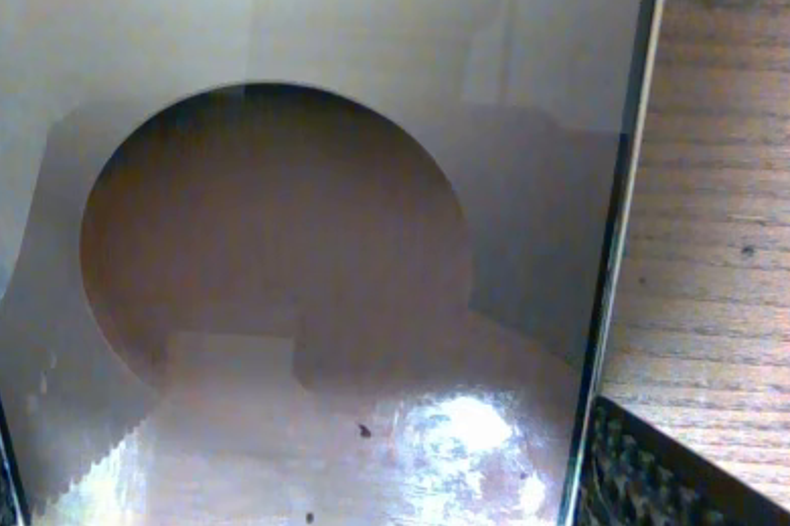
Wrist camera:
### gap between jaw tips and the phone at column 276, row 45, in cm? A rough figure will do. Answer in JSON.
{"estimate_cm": 6}

